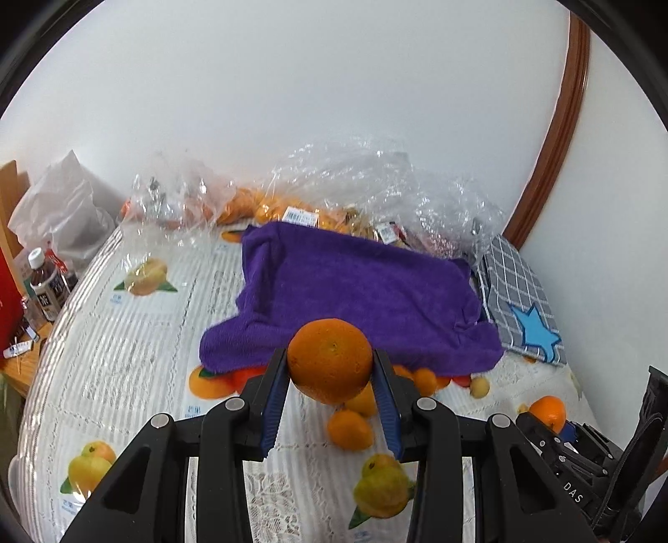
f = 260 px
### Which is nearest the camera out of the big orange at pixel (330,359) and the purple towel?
the big orange

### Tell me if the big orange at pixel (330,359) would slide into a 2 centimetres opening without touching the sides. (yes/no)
no

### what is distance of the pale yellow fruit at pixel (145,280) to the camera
25.8 centimetres

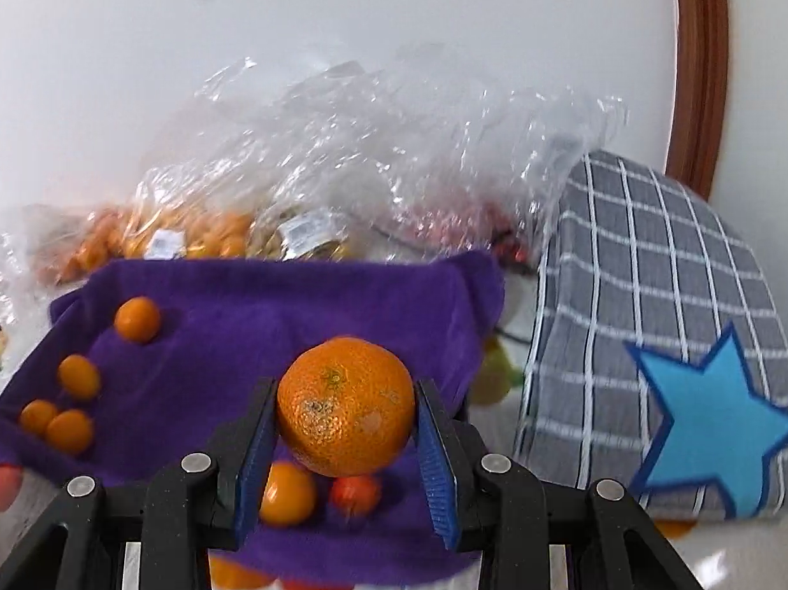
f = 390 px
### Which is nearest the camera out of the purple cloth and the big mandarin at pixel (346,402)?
the big mandarin

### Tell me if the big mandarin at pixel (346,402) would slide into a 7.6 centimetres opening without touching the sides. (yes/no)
yes

